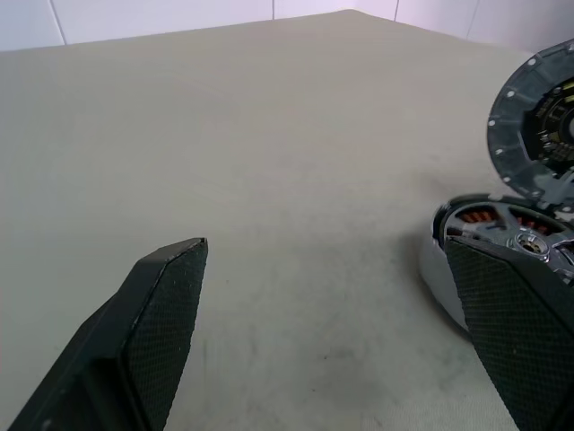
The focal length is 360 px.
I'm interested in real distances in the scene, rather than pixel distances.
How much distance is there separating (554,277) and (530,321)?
0.012m

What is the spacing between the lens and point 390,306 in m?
0.172

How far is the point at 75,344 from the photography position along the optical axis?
0.196 ft

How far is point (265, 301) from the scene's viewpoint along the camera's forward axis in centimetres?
17.3

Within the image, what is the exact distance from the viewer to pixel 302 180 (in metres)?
0.260

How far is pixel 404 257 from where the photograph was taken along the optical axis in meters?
0.198

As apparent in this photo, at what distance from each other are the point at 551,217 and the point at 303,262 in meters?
0.128

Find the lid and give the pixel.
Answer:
[525,109]

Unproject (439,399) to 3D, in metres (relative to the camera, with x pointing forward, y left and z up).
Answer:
(0.136, -0.057, -0.071)

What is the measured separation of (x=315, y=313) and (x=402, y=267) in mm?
58

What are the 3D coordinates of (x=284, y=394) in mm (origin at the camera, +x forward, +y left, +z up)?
(137, 3, -70)

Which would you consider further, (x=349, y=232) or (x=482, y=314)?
(x=349, y=232)

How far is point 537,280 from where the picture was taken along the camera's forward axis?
0.230 feet

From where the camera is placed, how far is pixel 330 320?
0.165m

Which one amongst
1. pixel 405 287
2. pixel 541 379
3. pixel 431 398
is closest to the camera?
pixel 541 379

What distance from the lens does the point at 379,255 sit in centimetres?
19.9

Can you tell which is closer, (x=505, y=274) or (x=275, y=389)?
(x=505, y=274)
